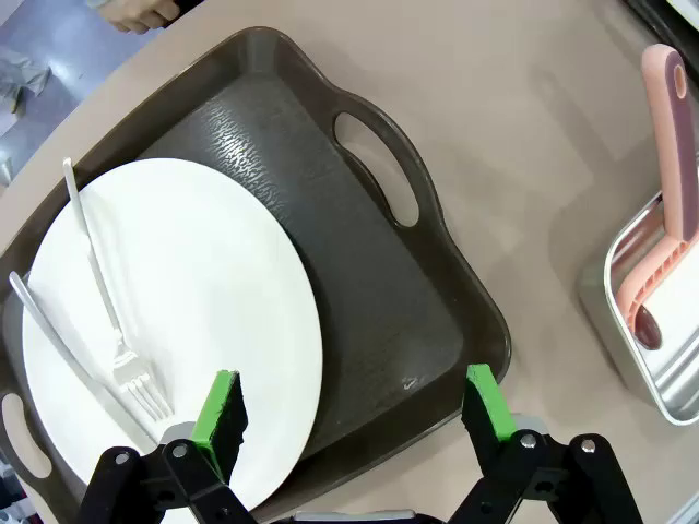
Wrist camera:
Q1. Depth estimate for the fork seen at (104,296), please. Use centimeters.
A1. 24 centimeters

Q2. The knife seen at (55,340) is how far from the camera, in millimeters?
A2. 241 millimeters

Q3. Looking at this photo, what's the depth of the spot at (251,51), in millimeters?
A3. 248 millimeters

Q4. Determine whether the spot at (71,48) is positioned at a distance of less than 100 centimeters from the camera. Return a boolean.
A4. False

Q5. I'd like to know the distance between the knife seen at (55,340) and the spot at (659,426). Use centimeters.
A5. 45 centimeters

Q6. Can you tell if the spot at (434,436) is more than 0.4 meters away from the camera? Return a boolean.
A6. False

